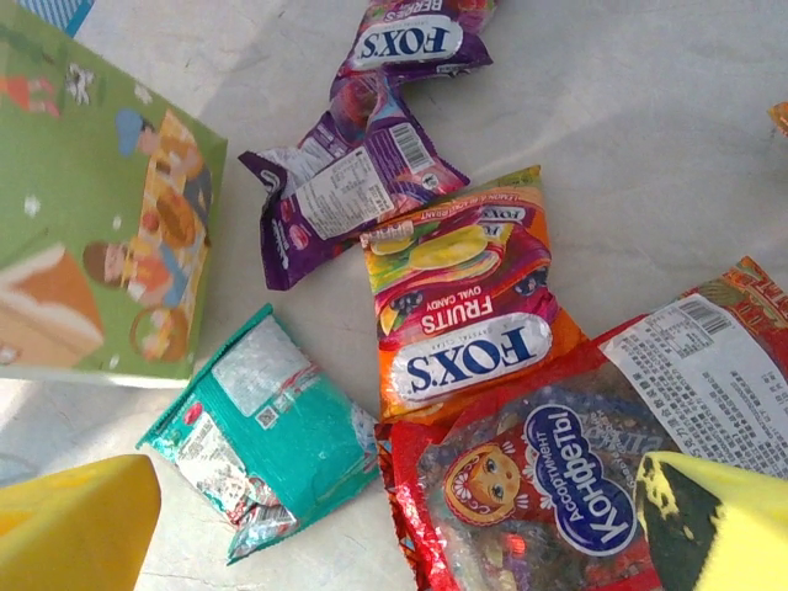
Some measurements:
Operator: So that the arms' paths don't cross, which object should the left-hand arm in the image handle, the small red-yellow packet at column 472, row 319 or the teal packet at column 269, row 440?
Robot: the teal packet
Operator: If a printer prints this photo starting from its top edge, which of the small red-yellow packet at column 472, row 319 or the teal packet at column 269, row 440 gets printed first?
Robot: the small red-yellow packet
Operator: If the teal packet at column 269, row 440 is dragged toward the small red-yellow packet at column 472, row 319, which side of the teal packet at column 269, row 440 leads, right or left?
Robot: right
